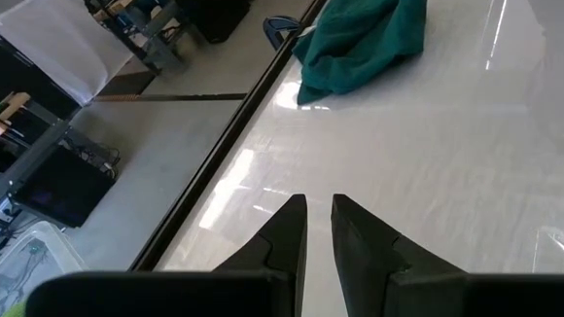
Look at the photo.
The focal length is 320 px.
<question>what is distance of point column 350, row 96 to the camera
A. 16.7 in
B. 3.9 in
C. 8.1 in</question>
<answer>A</answer>
<question>Tell me how much more distant point column 116, row 119 is than point column 88, row 237.
A. 51.9 in
B. 87.6 in
C. 30.8 in</question>
<answer>A</answer>
<question>What distance separates the dark teal towel at pixel column 364, row 36 from the camera?
A. 17.9 in
B. 11.5 in</question>
<answer>A</answer>
<question>Can you tell how much farther the camera is from point column 385, row 185 than from point column 510, row 241?
A. 6.9 in
B. 1.6 in
C. 3.3 in</question>
<answer>C</answer>
<question>Find the depth of point column 40, row 214.
A. 94.2 in
B. 55.4 in</question>
<answer>A</answer>
<question>Say the depth of point column 346, row 272.
A. 21.2 in
B. 6.2 in
C. 11.5 in
D. 3.3 in</question>
<answer>D</answer>
